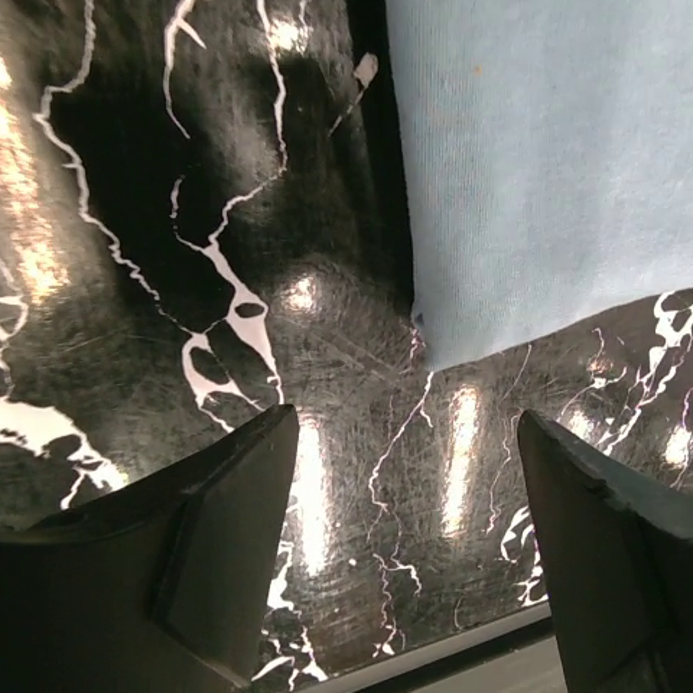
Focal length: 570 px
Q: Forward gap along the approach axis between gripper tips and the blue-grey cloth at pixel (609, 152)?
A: 43 mm.
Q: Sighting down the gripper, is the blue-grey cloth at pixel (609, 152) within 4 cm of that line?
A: No.
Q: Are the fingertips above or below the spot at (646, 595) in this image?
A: Above.
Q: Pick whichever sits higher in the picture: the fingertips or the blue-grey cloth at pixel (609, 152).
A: The blue-grey cloth at pixel (609, 152).
